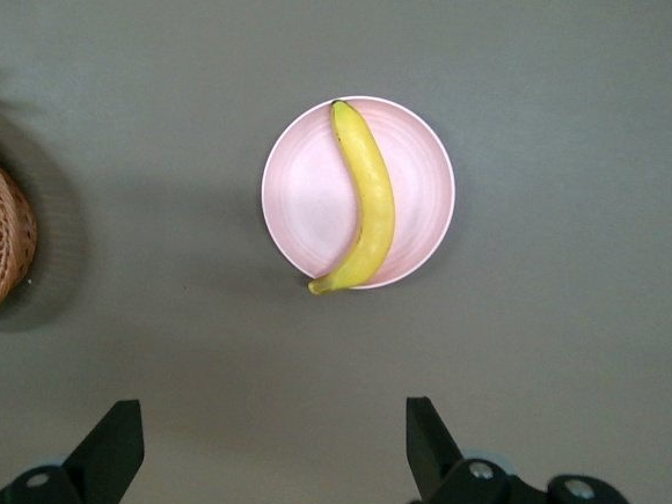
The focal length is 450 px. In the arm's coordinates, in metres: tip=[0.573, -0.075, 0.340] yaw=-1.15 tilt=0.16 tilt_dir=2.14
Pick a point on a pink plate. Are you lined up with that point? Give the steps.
Pink plate: at (309, 209)
Spot straight below the gripper: (337, 255)
Gap right in the picture: about -0.030 m
Gap up in the picture: about 0.051 m
Picture right, in the arm's axes = (cos(yaw), sin(yaw)) = (cos(-1.15), sin(-1.15)) = (0.408, -0.913)
Picture up, in the arm's axes = (-sin(yaw), cos(yaw)) = (0.913, 0.408)
Move = gap right * picture right + gap up * picture up = -0.030 * (0.408, -0.913) + 0.051 * (0.913, 0.408) = (0.034, 0.048) m
Target = tip + move = (0.573, -0.075) + (0.034, 0.048) = (0.607, -0.027) m
Distance to move = sqrt(0.034^2 + 0.048^2) = 0.059 m
Lined up (within 0.02 m)? 0.059 >= 0.02, so no
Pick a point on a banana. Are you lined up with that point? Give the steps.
Banana: at (366, 253)
Spot straight below the gripper: (337, 255)
Gap right in the picture: about 0.031 m
Gap up in the picture: about 0.009 m
Picture right, in the arm's axes = (cos(yaw), sin(yaw)) = (cos(-1.15), sin(-1.15)) = (0.408, -0.913)
Picture up, in the arm's axes = (-sin(yaw), cos(yaw)) = (0.913, 0.408)
Move = gap right * picture right + gap up * picture up = 0.031 * (0.408, -0.913) + 0.009 * (0.913, 0.408) = (0.021, -0.025) m
Target = tip + move = (0.573, -0.075) + (0.021, -0.025) = (0.594, -0.100) m
Distance to move = sqrt(0.021^2 + (-0.025)^2) = 0.033 m
Lined up (within 0.02 m)? 0.033 >= 0.02, so no
